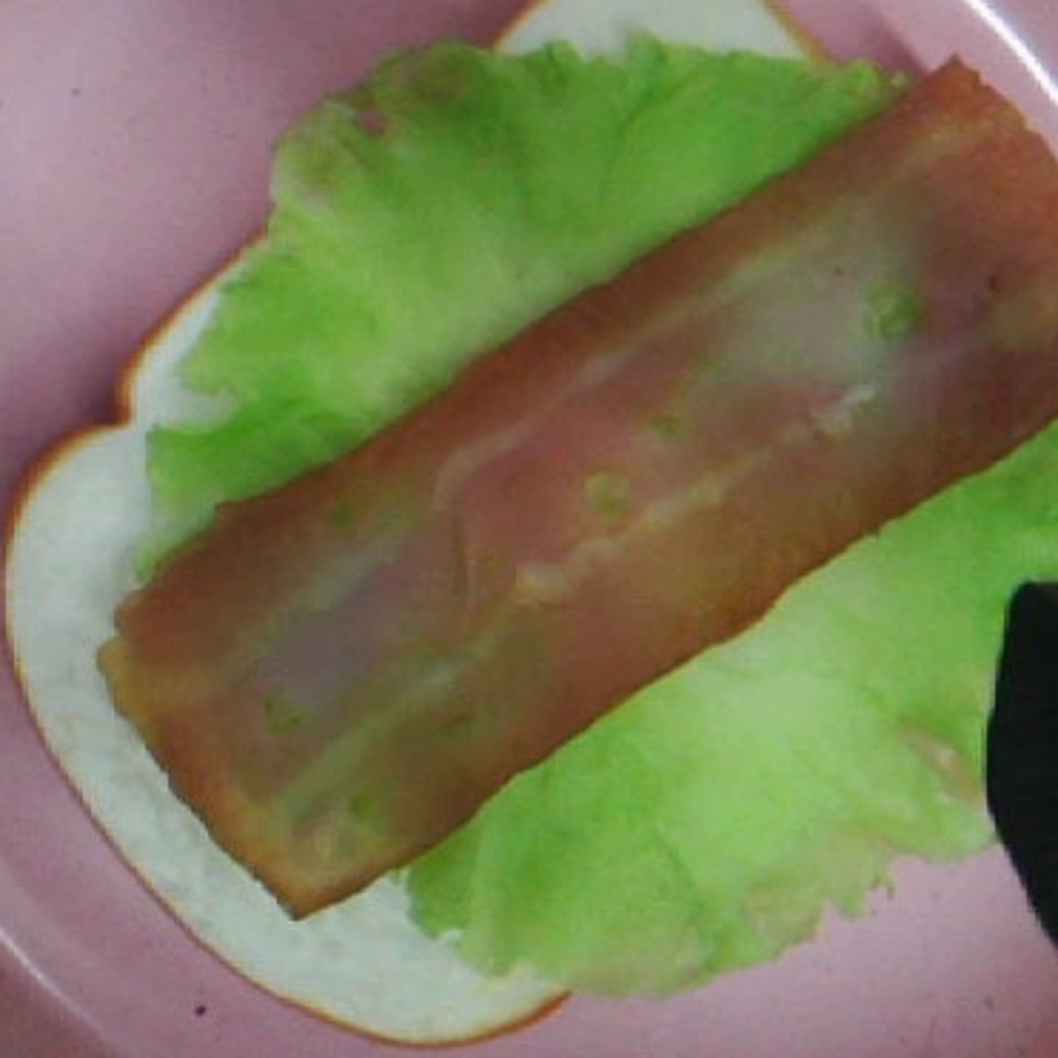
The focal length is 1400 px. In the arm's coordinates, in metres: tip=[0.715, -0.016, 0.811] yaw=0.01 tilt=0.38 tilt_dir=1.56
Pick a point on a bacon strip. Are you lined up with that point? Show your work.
Bacon strip: at (400, 625)
Where the gripper would land: (432, 622)
Gap right in the image ≈ -0.004 m
Gap up in the image ≈ 0.000 m
Image right, in the arm's axes = (cos(yaw), sin(yaw)) = (cos(0.01), sin(0.01)) = (1.000, 0.010)
Image up, in the arm's axes = (-sin(yaw), cos(yaw)) = (-0.010, 1.000)
Move = gap right × image right + gap up × image up = -0.004 × (1.000, 0.010) + 0.000 × (-0.010, 1.000) = (-0.004, 0.000) m
Goal = tip + move = (0.715, -0.016) + (-0.004, 0.000) = (0.711, -0.016) m
Length of the move = √((-0.004)² + 0.000²) = 0.004 m
Lined up (within 0.02 m)? 0.004 < 0.02, so yes
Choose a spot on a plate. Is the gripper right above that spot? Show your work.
Plate: at (7, 149)
Where the gripper would land: (432, 622)
Gap right in the image ≈ -0.057 m
Gap up in the image ≈ 0.056 m
Image right, in the arm's axes = (cos(yaw), sin(yaw)) = (cos(0.01), sin(0.01)) = (1.000, 0.010)
Image up, in the arm's axes = (-sin(yaw), cos(yaw)) = (-0.010, 1.000)
Move = gap right × image right + gap up × image up = -0.057 × (1.000, 0.010) + 0.056 × (-0.010, 1.000) = (-0.058, 0.055) m
Goal = tip + move = (0.715, -0.016) + (-0.058, 0.055) = (0.657, 0.039) m
Length of the move = √((-0.058)² + 0.055²) = 0.080 m
Lined up (within 0.02 m)? 0.080 ≥ 0.02, so no
